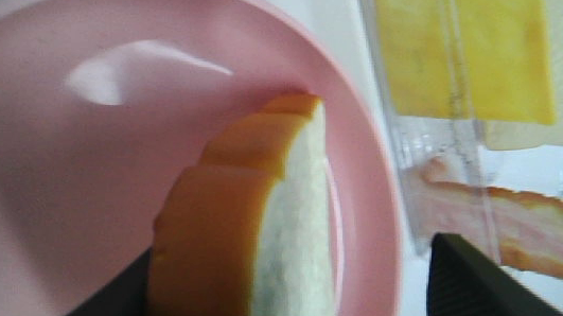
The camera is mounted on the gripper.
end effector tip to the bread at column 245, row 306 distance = 3.6 cm
